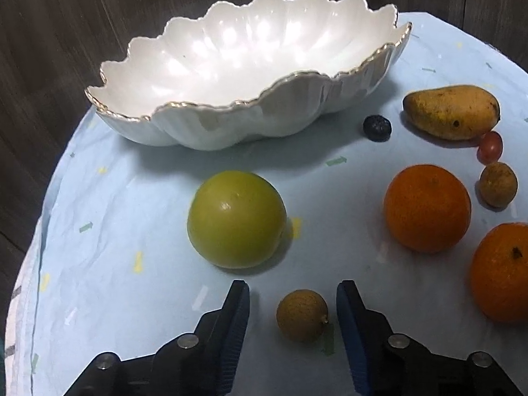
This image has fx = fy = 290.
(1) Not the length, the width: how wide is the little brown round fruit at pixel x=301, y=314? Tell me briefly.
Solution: Probably around 2.1 cm.
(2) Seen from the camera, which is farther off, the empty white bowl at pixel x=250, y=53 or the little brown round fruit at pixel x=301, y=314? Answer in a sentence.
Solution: The empty white bowl is further away.
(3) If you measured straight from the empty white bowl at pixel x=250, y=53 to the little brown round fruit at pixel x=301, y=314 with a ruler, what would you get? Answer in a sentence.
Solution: I get 30.0 cm.
